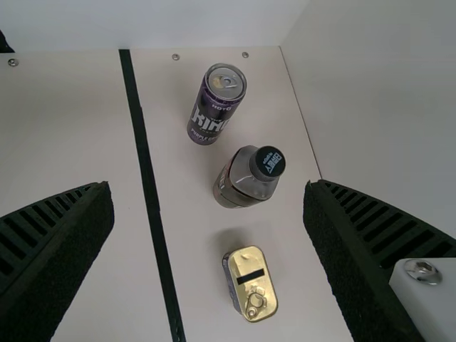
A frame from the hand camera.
Q: What gripper opening do I need for the upright can (m)?
A: approximately 0.055m
Q: Depth estimate for the upright can, please. Use m.
A: approximately 0.360m
